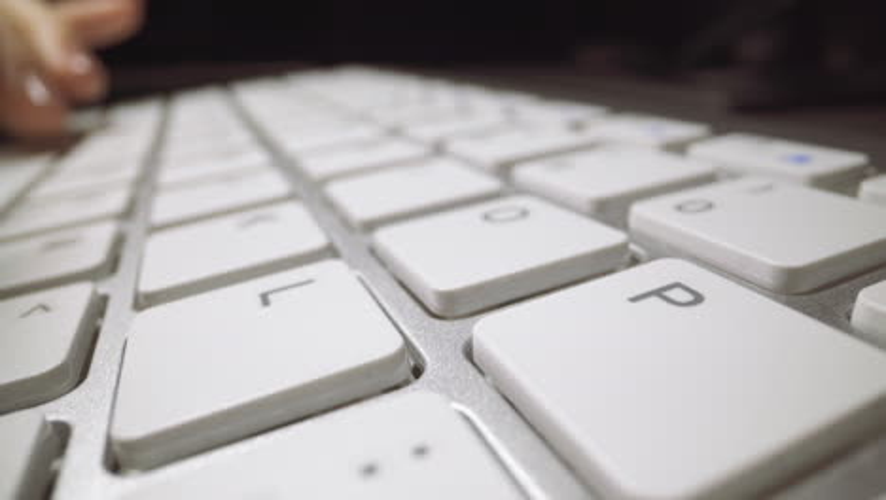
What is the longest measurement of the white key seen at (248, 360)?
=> 1.4 cm.
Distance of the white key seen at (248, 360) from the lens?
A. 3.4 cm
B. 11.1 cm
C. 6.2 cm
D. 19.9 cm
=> A
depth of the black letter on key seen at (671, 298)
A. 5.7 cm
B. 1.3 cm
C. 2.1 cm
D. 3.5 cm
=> D
